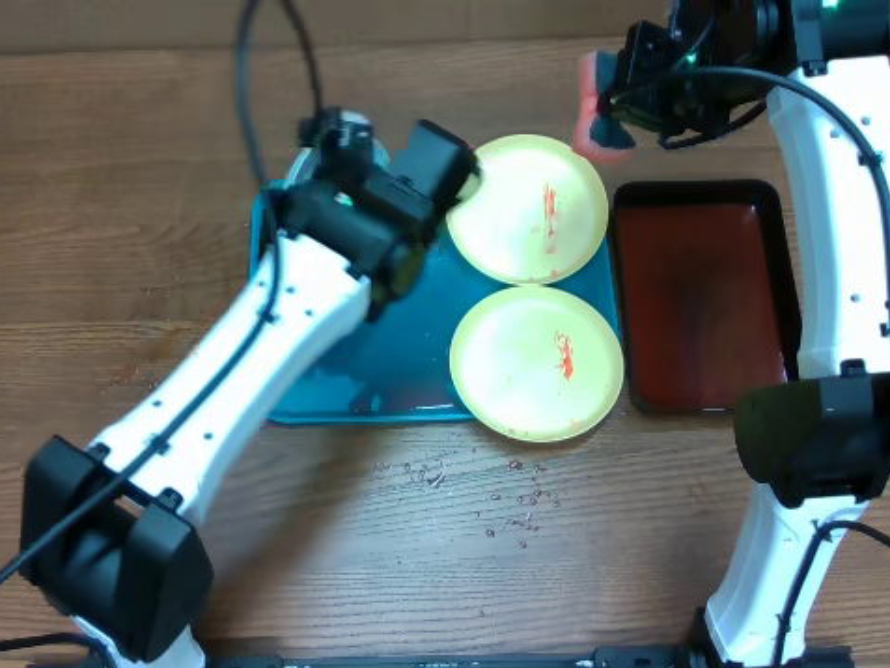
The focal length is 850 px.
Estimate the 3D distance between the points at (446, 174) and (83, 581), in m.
0.35
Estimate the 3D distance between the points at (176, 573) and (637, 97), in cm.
47.2
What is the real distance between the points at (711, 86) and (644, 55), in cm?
6.4
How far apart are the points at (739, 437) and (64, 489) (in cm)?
42.4
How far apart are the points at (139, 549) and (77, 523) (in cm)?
7.9
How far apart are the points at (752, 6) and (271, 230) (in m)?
0.36
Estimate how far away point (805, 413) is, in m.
0.48
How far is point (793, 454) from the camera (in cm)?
49.4
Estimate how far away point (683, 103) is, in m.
0.64
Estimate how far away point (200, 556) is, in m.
0.45
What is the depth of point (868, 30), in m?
0.48
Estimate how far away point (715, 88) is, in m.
0.60
